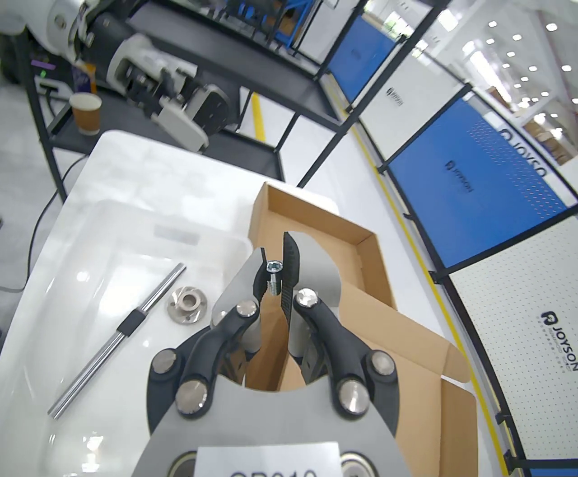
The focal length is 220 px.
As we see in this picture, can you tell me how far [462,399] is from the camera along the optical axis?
315 mm

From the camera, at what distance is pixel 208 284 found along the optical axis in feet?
1.130

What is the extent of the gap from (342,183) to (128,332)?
2018 mm

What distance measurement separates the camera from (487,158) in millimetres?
1732

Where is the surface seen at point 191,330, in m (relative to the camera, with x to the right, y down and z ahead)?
(-0.125, 0.133, 0.303)

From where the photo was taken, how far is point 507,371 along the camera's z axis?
1340 millimetres

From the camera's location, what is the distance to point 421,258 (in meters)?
1.922

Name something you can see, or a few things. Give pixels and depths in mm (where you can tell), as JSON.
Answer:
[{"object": "round metal flange", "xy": [186, 307], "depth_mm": 298}, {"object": "steel rod", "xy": [117, 334], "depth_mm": 261}, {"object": "small silver bolt", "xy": [274, 276], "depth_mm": 113}, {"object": "clear plastic bin", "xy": [135, 212]}]

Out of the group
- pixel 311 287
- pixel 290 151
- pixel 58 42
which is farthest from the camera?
pixel 290 151

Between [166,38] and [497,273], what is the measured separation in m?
2.310

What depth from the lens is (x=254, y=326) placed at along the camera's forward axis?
0.270ft

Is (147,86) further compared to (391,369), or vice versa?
(147,86)

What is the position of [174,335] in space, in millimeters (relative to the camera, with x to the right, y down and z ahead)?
(-144, 134, 292)

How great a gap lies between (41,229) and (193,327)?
3.174 ft

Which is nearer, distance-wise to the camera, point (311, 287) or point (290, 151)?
point (311, 287)

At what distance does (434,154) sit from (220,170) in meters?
2.508

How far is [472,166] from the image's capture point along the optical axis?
183.3 centimetres

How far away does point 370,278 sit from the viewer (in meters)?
0.498
